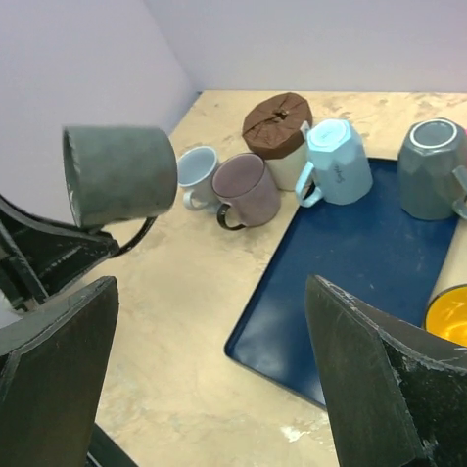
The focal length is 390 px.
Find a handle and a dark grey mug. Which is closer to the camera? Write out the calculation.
Handle: at (308, 202), depth ≈ 58.3 cm
Dark grey mug: at (437, 183), depth ≈ 44.7 cm
Depths: 44.7 < 58.3
Closer to the camera: dark grey mug
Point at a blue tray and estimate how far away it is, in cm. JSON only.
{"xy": [365, 246], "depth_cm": 52.5}
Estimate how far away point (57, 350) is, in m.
0.093
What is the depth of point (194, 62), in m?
0.881
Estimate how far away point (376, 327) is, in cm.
9.1
